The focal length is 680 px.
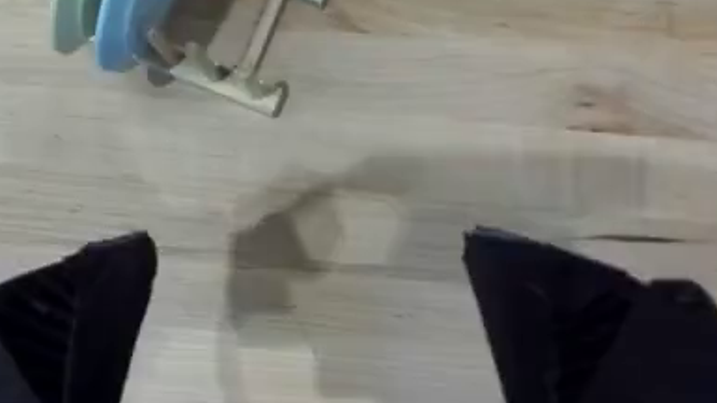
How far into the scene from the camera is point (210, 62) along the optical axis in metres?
0.366

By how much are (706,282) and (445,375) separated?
15.5 cm

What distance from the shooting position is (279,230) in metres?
0.383

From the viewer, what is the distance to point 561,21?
1.298 feet

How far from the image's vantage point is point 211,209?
381 millimetres

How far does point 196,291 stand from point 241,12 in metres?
0.161

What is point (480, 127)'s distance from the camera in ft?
1.284

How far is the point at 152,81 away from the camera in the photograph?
1.251ft

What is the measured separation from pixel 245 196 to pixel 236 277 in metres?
0.046

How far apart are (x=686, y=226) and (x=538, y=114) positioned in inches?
4.05

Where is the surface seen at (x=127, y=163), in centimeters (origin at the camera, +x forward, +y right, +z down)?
(37.9, -13.1, -2.2)

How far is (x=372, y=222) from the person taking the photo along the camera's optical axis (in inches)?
15.22

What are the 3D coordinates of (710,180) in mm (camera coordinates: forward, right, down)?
(398, 196, -12)

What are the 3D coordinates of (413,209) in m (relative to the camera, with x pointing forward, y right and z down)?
(0.388, 0.030, 0.005)

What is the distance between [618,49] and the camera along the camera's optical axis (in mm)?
397

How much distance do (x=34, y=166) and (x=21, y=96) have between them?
42mm

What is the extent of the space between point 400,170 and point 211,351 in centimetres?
14.7

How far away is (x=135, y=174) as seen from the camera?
379mm
